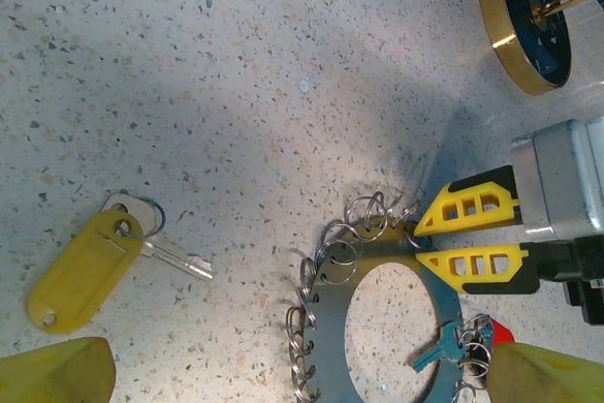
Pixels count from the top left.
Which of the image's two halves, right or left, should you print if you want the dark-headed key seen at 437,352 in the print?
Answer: Right
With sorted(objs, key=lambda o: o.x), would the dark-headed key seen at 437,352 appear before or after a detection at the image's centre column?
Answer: After
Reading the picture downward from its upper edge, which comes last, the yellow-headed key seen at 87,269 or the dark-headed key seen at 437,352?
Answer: The dark-headed key
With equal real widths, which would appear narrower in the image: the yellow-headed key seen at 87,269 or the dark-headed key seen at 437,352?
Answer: The dark-headed key
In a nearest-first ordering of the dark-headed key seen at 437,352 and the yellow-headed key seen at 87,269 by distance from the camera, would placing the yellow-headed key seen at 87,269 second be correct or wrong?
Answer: Wrong
